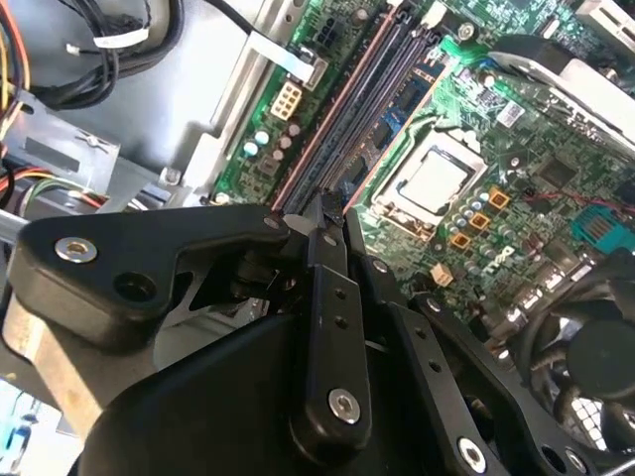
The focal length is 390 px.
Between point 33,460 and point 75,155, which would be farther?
point 75,155

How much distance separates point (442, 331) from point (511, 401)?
0.96 inches

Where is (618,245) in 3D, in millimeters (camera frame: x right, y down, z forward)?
(185, 5, 237)

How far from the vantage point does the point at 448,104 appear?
229mm

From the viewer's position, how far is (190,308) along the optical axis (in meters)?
0.097

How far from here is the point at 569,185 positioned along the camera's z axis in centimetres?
25.6

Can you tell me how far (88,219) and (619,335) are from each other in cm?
24.5

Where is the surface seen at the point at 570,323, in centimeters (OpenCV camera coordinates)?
(15.0, 5.1, 23.0)

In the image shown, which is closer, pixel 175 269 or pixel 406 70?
pixel 175 269

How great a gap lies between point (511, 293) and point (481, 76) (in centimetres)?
16.9

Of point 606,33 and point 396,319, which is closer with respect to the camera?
point 396,319

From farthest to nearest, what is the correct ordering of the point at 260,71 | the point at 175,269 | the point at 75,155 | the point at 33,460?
the point at 260,71, the point at 75,155, the point at 33,460, the point at 175,269

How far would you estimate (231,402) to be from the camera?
0.062 m

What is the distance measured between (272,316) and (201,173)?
189mm

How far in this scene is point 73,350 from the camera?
0.212 ft

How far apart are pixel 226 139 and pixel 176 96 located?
40 mm

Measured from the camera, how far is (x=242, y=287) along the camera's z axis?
0.108 meters

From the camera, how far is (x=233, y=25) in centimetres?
22.2

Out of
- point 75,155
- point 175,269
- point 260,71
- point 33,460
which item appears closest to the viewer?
point 175,269

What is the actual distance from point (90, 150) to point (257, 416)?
0.186 meters

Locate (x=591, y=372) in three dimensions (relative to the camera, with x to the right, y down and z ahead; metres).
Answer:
(0.146, 0.072, 0.206)

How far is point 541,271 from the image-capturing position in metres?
0.289

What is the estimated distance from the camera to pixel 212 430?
0.186 ft
